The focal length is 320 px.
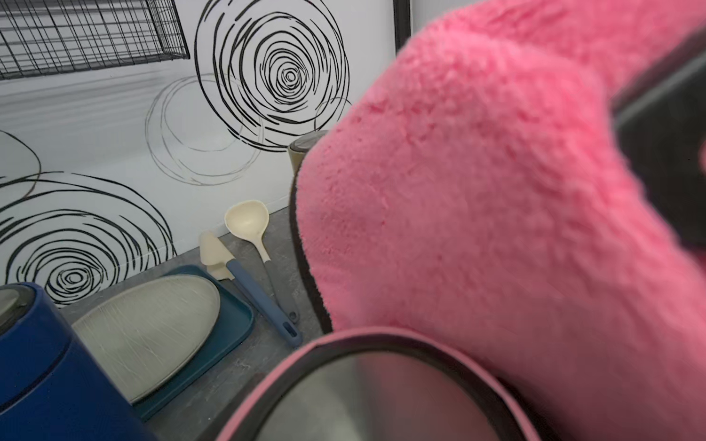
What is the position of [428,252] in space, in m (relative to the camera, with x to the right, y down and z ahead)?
(0.017, 0.007, 0.069)

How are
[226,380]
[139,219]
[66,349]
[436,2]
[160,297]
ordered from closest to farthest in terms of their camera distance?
[66,349] < [226,380] < [160,297] < [139,219] < [436,2]

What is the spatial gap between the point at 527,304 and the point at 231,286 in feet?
1.654

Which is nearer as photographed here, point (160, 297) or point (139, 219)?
point (160, 297)

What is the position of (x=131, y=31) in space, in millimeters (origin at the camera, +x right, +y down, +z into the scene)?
(-329, -266, 491)

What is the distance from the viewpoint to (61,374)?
180 mm

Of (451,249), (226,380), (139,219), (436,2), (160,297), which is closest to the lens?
(451,249)

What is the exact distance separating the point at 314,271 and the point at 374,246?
0.030 metres

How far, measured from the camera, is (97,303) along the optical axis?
0.534 meters

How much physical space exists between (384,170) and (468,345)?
43 mm

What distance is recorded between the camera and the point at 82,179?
0.537m

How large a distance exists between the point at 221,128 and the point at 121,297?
313mm

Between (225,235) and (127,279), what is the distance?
16.6 centimetres

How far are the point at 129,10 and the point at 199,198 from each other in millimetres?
299

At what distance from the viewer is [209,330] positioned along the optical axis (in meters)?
0.412

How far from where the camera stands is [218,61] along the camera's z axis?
0.583 metres

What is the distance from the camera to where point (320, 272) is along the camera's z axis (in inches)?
4.06

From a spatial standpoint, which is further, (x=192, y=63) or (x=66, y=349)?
(x=192, y=63)

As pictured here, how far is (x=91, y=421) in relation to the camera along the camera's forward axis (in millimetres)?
195

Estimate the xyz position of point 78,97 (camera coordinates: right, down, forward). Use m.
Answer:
(-0.408, -0.174, 0.502)

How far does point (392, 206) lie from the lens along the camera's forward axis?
73mm

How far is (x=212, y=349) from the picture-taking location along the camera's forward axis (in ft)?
1.352

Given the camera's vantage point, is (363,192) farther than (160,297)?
No
